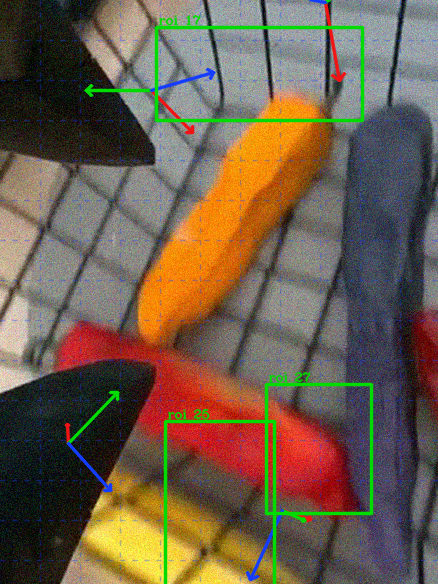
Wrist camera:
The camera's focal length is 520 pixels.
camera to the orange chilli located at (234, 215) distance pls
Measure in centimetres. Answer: 23.7
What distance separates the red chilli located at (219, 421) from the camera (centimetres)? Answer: 21.9
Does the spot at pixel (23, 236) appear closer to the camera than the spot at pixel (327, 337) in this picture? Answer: No
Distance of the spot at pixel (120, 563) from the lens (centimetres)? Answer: 22.6
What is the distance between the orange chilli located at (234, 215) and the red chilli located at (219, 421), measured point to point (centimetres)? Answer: 9.0
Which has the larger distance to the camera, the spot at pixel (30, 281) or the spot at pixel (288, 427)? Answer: spot at pixel (30, 281)
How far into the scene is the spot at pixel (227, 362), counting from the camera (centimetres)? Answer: 25.6
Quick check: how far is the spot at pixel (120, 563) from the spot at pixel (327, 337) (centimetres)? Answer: 12.9
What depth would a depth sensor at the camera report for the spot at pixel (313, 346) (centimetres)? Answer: 24.9
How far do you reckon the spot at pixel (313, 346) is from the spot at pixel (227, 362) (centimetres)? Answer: 4.2
